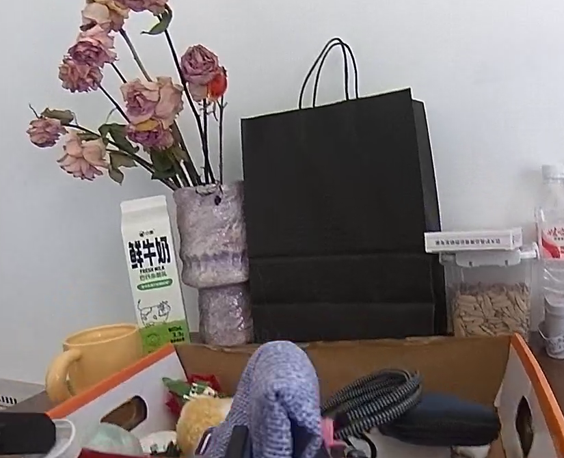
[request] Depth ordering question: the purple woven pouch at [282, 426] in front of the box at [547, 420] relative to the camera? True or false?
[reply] true
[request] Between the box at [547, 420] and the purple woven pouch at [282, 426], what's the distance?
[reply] 210 millimetres
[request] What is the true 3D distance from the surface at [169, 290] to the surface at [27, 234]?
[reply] 569 millimetres
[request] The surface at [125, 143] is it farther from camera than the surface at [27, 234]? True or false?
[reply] false
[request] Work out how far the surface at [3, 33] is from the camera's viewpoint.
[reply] 1097 millimetres
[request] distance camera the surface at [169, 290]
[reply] 721 millimetres
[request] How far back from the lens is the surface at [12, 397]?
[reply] 1181 millimetres
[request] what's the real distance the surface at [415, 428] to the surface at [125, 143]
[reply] 655 millimetres
